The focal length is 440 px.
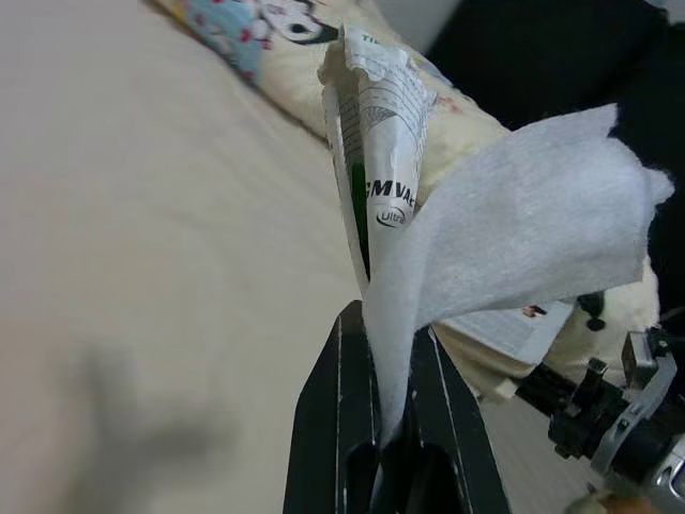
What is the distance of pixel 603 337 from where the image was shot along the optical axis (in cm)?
50.6

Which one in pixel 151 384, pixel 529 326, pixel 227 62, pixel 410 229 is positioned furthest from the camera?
pixel 227 62

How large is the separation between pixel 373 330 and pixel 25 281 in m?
0.253

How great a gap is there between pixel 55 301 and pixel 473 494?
0.261m

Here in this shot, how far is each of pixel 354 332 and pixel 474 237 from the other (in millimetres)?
29

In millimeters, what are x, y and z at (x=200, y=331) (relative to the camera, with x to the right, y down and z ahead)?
(-91, 47, 276)

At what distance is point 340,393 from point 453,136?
1.642ft

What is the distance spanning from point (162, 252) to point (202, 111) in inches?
8.42

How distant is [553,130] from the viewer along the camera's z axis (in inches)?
3.32

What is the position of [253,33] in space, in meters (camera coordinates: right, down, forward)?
(-0.110, -0.271, 0.521)

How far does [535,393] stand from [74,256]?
0.372 meters

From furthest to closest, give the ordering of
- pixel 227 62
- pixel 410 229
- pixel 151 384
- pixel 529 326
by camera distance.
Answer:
pixel 227 62 → pixel 529 326 → pixel 151 384 → pixel 410 229

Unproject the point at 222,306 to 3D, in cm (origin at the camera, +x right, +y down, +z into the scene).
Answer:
(-8.3, 3.4, 29.7)

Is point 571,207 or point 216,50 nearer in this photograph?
point 571,207

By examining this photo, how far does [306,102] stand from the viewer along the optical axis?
532mm

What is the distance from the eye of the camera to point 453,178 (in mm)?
83

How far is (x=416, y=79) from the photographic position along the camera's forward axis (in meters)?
0.111

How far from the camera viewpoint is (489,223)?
0.081 meters

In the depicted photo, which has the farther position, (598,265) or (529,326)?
(529,326)

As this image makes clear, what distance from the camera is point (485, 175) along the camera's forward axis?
0.082m

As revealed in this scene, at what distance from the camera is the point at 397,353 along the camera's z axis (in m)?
0.073

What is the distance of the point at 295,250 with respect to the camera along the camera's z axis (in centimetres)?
37.9

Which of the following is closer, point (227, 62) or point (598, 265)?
point (598, 265)
